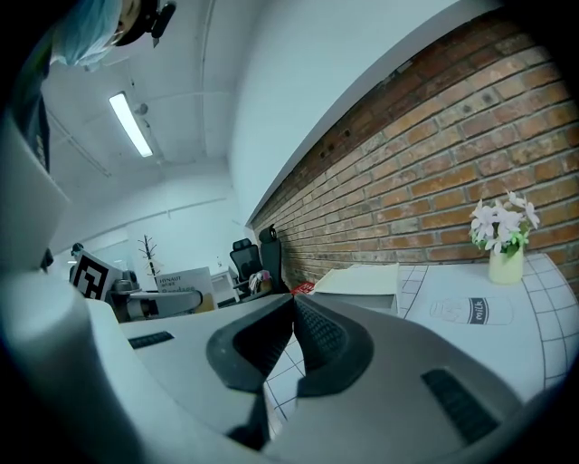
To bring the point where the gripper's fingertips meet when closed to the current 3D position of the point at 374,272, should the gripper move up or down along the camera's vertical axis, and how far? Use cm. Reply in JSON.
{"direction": "down", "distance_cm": 8.1}

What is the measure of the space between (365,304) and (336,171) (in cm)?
60.9

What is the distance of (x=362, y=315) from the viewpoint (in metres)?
0.070

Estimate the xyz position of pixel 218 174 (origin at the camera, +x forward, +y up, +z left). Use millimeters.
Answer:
(2756, 1224, 1668)

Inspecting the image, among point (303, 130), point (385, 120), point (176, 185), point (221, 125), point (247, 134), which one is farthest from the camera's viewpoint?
point (176, 185)

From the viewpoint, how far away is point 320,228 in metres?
0.899

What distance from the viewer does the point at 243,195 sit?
2.070 metres

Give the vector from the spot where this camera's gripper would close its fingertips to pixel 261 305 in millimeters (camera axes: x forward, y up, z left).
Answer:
(-22, 1, 14)

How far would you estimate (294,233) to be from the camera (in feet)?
4.067

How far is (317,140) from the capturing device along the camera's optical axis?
25.29 inches

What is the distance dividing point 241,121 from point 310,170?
1.312 metres

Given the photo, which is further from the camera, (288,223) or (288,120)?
(288,223)

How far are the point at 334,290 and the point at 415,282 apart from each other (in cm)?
27.5

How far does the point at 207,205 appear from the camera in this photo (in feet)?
8.500

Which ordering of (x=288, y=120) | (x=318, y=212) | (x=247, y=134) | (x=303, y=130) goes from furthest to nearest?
1. (x=247, y=134)
2. (x=318, y=212)
3. (x=288, y=120)
4. (x=303, y=130)

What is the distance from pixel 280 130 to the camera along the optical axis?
2.454 ft

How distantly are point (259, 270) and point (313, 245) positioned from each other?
5.796 ft

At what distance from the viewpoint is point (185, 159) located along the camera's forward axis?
238.3 cm

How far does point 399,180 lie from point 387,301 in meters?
0.416

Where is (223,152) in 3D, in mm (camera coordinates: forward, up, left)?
(2665, 1713, 1564)

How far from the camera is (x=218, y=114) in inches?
66.94

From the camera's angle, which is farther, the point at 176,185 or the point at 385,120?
the point at 176,185

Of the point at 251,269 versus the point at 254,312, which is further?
the point at 251,269

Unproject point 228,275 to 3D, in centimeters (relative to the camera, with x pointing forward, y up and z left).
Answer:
(222.5, -81.9, 113.0)

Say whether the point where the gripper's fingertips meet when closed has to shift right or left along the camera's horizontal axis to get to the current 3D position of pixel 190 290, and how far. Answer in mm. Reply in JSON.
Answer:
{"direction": "left", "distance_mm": 151}

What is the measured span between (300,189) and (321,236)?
0.374 metres

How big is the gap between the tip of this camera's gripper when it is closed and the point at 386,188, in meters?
0.566
